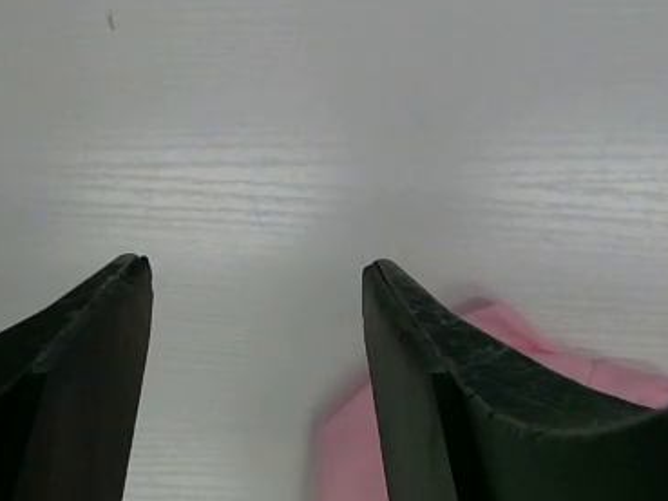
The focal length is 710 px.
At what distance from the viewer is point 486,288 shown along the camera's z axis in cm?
29.5

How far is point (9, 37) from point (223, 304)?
14.9 centimetres

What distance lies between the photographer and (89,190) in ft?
0.96

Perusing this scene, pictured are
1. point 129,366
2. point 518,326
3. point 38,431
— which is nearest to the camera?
point 38,431

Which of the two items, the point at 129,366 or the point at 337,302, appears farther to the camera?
the point at 337,302

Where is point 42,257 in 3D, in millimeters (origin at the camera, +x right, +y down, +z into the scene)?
(-124, 3, 295)

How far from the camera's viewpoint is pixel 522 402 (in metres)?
0.08

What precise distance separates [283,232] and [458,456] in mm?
230

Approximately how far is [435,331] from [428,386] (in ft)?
0.06

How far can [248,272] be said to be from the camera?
0.970 feet

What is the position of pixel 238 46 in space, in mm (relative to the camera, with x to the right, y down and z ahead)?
(-41, -86, 292)

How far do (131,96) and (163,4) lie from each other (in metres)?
0.04

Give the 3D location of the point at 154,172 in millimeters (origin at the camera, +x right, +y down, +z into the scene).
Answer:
(-76, -33, 294)

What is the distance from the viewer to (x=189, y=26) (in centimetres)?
29.1

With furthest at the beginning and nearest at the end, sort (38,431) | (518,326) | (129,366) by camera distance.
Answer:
(518,326)
(129,366)
(38,431)

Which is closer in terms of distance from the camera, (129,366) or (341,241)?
(129,366)

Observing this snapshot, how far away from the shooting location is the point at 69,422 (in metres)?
0.09

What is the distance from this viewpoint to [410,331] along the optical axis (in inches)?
3.97

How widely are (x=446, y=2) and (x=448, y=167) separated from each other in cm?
6.9

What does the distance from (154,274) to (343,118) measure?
0.336 feet

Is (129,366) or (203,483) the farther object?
(203,483)

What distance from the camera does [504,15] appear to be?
0.29 m

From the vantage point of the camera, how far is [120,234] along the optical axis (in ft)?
0.97
